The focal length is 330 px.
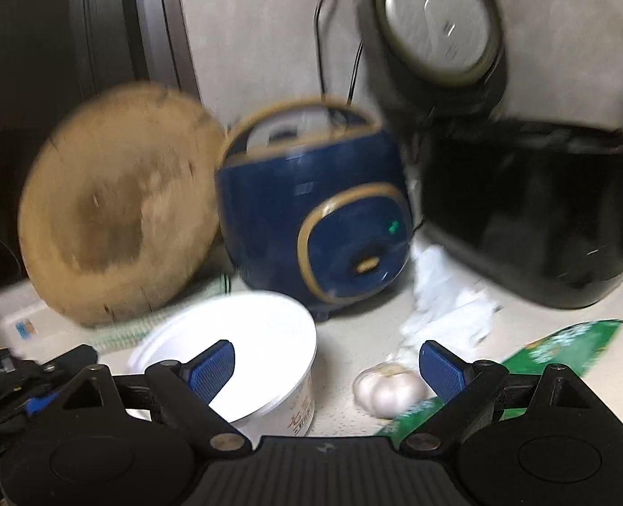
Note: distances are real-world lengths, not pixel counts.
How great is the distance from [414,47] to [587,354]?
1.443ft

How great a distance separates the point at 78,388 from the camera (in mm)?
67

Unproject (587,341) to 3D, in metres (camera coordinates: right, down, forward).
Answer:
(0.225, 0.071, 0.194)

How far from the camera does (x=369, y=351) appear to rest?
301 millimetres

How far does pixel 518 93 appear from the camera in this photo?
1.623 ft

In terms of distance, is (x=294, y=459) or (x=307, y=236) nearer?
(x=294, y=459)

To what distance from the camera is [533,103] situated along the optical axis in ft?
1.544

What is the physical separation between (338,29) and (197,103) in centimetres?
25.6

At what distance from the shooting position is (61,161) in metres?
0.388

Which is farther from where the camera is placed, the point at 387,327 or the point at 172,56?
the point at 172,56

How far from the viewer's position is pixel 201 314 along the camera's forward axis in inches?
10.16

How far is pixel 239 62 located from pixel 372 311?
1.325 ft

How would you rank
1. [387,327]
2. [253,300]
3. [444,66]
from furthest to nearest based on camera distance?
[444,66]
[387,327]
[253,300]

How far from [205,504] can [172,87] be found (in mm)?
606

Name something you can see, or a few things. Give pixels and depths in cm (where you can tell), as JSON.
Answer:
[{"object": "garlic bulb", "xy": [388, 388], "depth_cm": 20.9}, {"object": "blue rice cooker", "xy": [317, 214], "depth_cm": 27.7}, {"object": "round wooden board", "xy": [116, 205], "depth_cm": 40.5}, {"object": "white paper noodle cup", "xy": [250, 348]}, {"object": "green wrapper", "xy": [558, 348], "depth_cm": 20.1}, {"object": "crumpled white tissue", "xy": [446, 312], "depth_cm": 26.8}]

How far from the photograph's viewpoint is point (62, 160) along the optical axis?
1.273ft

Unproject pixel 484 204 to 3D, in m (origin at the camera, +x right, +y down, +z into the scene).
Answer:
(0.181, -0.052, 0.311)

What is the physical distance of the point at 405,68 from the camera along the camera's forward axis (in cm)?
40.3
